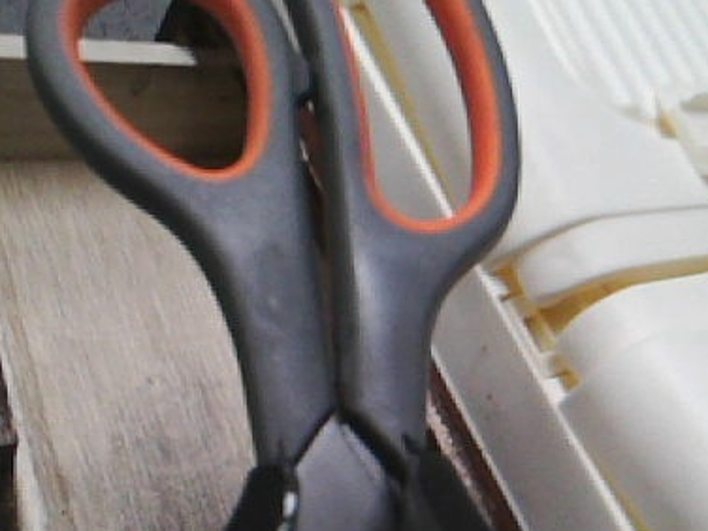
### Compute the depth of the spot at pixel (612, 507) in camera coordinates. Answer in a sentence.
The spot at pixel (612, 507) appears at a camera distance of 18.8 cm.

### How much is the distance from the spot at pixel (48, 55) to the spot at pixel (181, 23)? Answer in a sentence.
In the real scene, the spot at pixel (48, 55) and the spot at pixel (181, 23) are separated by 19.2 cm, point to point.

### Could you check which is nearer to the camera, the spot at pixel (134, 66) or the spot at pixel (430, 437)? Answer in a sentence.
Of the spot at pixel (430, 437) and the spot at pixel (134, 66), the one nearer the lens is the spot at pixel (430, 437).

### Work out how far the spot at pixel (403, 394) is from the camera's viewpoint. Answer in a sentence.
The spot at pixel (403, 394) is at a depth of 11.9 cm.

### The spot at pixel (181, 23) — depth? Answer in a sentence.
The spot at pixel (181, 23) lies at roughly 30.5 cm from the camera.

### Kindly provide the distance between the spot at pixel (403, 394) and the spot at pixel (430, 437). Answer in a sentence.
From the spot at pixel (403, 394) to the spot at pixel (430, 437) it is 10.9 cm.

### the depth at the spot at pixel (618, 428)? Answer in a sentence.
The z-distance from the camera to the spot at pixel (618, 428) is 18.9 cm.

